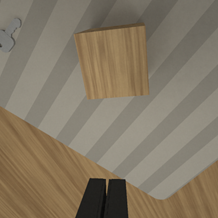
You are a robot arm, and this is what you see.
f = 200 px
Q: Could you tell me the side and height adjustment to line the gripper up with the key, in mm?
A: 117 mm left, then 74 mm up
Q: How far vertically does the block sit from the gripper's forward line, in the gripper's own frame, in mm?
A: 58 mm up
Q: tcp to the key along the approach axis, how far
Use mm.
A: 131 mm
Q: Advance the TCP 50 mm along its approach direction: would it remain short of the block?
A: yes
